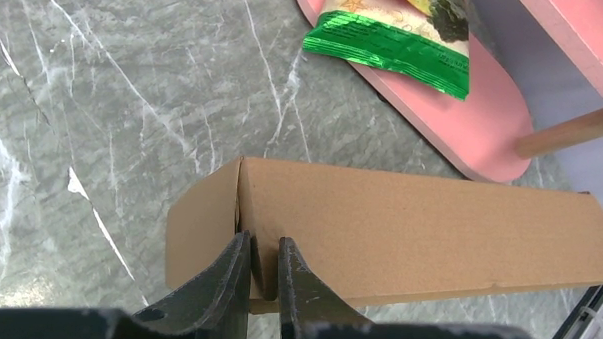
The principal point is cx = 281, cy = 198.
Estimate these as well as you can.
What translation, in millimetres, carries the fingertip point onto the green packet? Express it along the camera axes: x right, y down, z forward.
(113, -189, 215)
